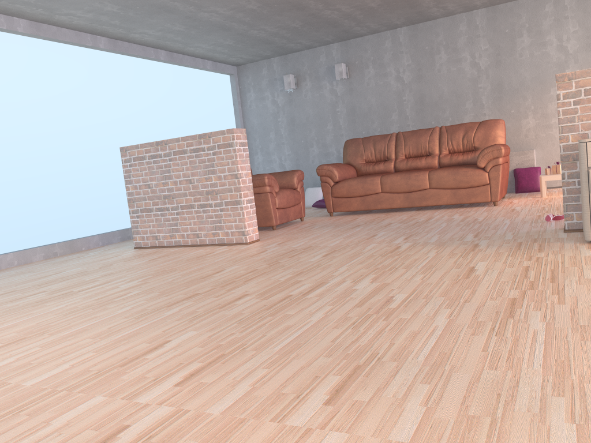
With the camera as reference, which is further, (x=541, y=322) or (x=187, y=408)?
(x=541, y=322)

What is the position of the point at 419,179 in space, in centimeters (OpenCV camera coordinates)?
(140, -48, 577)

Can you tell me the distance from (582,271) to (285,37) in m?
5.69

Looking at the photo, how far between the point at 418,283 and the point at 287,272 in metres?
0.93

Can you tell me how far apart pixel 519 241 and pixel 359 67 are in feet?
16.5

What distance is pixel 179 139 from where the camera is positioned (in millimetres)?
4863

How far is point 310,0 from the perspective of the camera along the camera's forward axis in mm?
5705

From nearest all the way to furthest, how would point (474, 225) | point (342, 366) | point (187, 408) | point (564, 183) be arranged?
point (187, 408)
point (342, 366)
point (564, 183)
point (474, 225)

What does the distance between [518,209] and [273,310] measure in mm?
3545

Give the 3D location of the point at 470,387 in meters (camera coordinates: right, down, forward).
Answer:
(0.47, 0.44, 1.37)

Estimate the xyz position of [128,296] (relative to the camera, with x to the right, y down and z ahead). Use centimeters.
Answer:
(-99, 44, 303)

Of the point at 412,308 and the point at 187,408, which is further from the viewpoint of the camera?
the point at 412,308

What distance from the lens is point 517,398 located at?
4.19 ft

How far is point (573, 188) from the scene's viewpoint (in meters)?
3.41

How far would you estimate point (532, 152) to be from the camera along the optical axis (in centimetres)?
663

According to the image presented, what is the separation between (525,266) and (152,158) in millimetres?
3644

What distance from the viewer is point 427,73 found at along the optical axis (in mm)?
7258

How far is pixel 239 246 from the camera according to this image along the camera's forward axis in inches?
183

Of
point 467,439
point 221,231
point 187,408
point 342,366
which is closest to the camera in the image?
point 467,439

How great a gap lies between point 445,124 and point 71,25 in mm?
4924

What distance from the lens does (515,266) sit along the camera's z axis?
2662 millimetres

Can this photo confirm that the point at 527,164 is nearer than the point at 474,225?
No

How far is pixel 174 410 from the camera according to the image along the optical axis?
1.43 m
